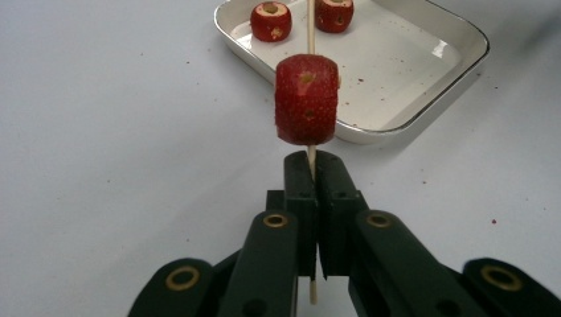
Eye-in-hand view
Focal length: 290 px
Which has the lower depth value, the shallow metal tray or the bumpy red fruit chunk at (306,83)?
The bumpy red fruit chunk is nearer the lens.

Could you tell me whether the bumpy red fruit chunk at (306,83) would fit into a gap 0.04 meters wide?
Yes.

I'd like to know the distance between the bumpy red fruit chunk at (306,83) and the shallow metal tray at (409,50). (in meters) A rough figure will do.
It's about 0.17 meters.

